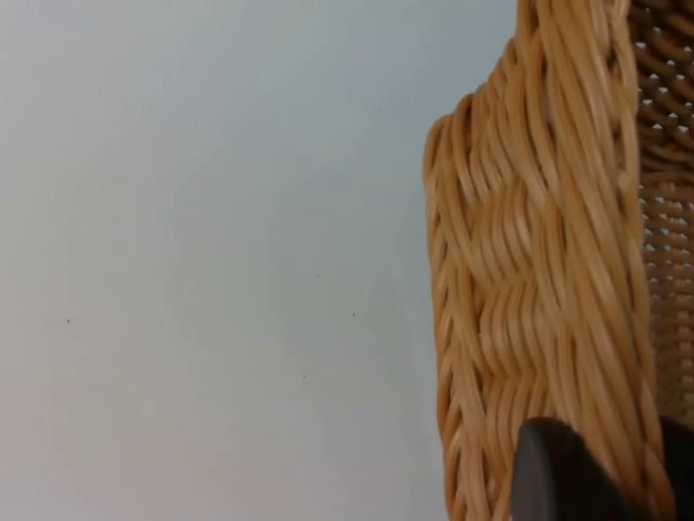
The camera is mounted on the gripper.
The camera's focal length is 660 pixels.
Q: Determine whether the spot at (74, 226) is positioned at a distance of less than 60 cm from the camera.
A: Yes
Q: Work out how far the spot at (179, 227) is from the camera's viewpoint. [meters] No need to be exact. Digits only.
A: 0.29
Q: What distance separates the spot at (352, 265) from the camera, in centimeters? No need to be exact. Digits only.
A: 34
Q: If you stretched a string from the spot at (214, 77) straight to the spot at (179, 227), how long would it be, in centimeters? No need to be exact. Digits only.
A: 8
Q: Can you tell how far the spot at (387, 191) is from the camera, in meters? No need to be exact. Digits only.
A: 0.36
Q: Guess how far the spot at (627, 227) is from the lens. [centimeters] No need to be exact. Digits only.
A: 11
